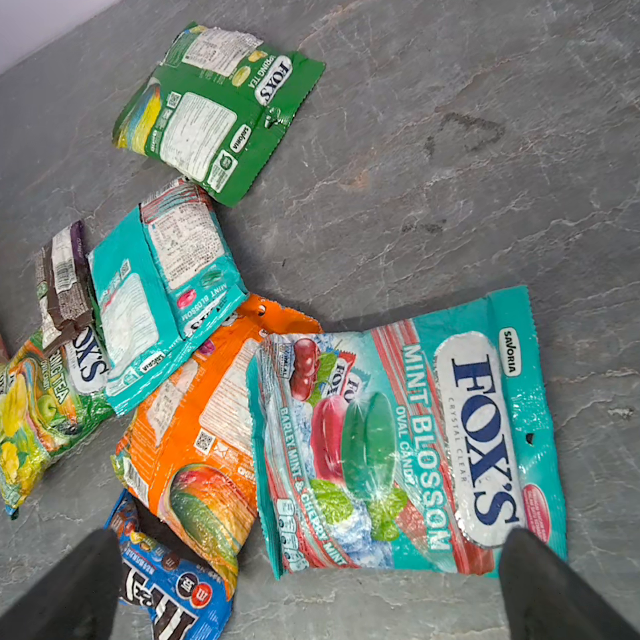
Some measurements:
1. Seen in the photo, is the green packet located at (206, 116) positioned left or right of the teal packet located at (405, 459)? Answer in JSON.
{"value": "left"}
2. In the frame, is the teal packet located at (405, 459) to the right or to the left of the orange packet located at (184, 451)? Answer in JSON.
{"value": "right"}
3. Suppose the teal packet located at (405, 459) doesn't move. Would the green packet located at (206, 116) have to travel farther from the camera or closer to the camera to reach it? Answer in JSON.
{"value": "closer"}
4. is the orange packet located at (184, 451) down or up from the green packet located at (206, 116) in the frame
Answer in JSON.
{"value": "down"}
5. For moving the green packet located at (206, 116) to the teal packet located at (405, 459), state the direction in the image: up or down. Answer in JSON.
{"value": "down"}
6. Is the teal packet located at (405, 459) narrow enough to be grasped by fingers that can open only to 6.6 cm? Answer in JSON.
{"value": false}
